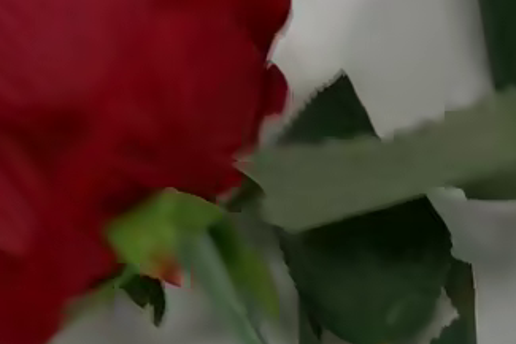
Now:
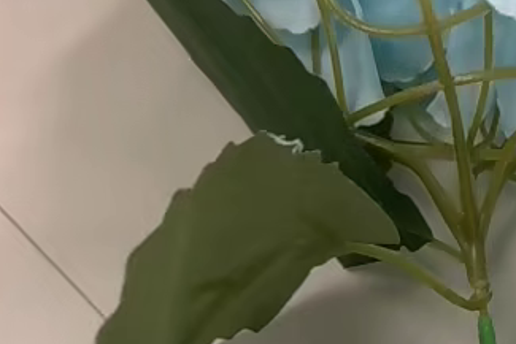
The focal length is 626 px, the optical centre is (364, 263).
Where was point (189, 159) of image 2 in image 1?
[445, 101]
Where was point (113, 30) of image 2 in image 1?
out of view
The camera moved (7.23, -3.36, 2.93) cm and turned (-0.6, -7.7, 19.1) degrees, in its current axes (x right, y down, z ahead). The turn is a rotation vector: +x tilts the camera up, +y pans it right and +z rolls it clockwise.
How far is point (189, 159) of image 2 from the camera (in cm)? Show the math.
In image 1: (445, 101)
Lens distortion: small
With the camera's turn undone = (445, 101) rotated by (0.6, 7.7, -19.1) degrees = (471, 59)
Parallax in x = 471 - 189 = 282 px
Pixels from centre = 471 - 364 = 107 px
Depth = (focal length × move right - pixels from centre × move ahead) / parallax = (626 × 7.23 - 107 × 2.93) / 282 = (4525.98 - 313.51) / 282 = 4212.47 / 282 = 14.9 cm
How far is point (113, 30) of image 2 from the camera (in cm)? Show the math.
In image 1: out of view, so can't triangulate
Depth ≈ 15.0 cm
